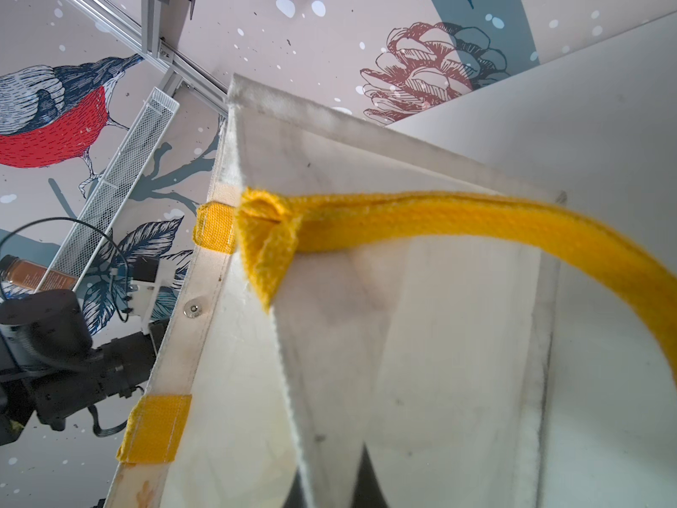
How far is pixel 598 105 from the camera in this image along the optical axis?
0.893 ft

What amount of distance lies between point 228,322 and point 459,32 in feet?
1.487

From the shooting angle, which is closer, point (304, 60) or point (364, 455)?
point (364, 455)

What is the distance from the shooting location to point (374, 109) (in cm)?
58.0

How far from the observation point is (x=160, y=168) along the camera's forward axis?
696 mm

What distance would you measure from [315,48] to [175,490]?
0.601 m

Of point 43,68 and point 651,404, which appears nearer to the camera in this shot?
point 651,404

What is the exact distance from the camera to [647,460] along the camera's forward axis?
171mm

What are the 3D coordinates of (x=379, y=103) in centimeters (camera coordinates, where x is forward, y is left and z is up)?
(56.4, -8.0, 27.7)

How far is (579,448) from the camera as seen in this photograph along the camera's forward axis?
0.193 meters

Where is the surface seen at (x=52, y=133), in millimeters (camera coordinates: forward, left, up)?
(591, 616, 242)

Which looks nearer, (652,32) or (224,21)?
(652,32)

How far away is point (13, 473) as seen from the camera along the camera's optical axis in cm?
58.7

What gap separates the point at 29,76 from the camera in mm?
567

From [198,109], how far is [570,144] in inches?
30.88

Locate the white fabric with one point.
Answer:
(407, 307)

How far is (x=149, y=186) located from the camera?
688 mm

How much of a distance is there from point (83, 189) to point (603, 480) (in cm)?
90.3
